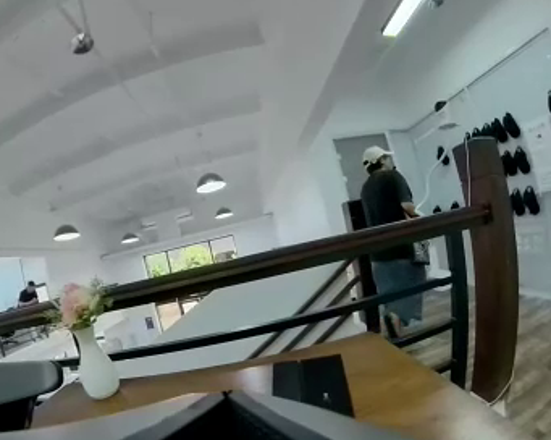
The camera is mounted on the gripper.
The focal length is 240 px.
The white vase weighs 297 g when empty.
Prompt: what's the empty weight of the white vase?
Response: The white vase weighs 297 g empty.

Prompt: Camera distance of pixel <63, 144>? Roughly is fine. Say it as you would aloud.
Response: Twelve feet

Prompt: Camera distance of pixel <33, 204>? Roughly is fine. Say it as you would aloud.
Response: Fourteen feet

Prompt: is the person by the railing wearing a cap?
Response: Yes, they have a light-coloured cap on.

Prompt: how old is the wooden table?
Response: The photo doesn't show the table's age, so I can't tell.

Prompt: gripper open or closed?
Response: Can't tell from this view

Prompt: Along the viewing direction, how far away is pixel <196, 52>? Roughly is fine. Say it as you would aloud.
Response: Eleven feet

